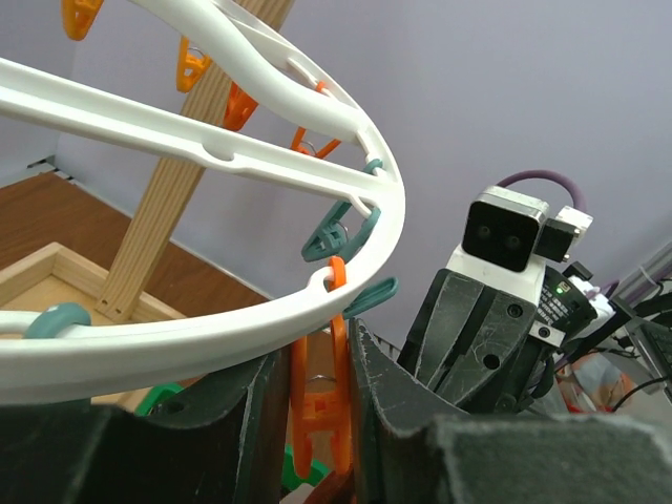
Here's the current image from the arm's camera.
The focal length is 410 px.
[request] Distance of point (578,145) relative to point (596,386), in inches? A rough figure will do. Just the number.
[reply] 38
[request] Determine the additional camera distance of point (595,64) over point (96,364). (Unit: inches) A rough figure will do. Just the number.
[reply] 20
[request] what is distance of the orange peg @ (321,410) to the camera
(Unit: inches) A rough figure will do. Just the number.
[reply] 5
